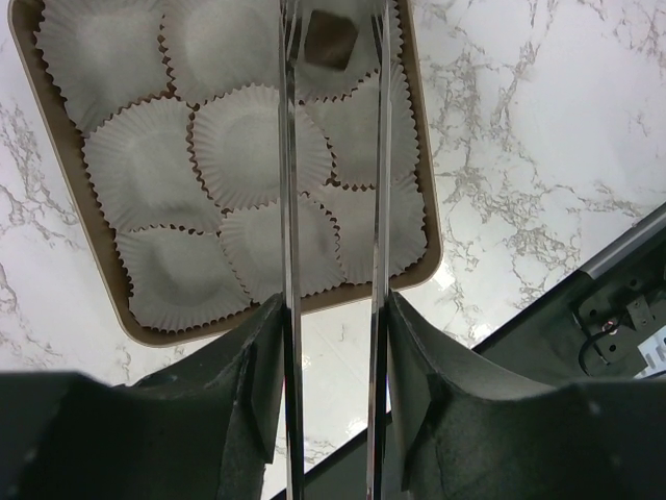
Prompt: I'd like the distance from the camera to point 420,84. Give it in cm.
Response: Point 420,84 sits about 21.8 cm away.

Prompt: How much distance separates the camera from point 352,132? Give it in cm.
Response: That's 24.1 cm.

Prompt: Can you measure the cup at 260,141 to point 352,132? Give it in cm.
Response: roughly 5.4 cm

Prompt: In terms of depth, which comes first from the camera: point 640,50 or the cup at 260,141?
Response: The cup at 260,141 is in front.

Prompt: Work out how far point 225,386 is from the camera's viewpoint. Give it in cm.
Response: I'd say 7.2 cm.

Prompt: Compute the depth of point 641,90 in camera coordinates. Give it in cm.
Response: 29.3 cm.

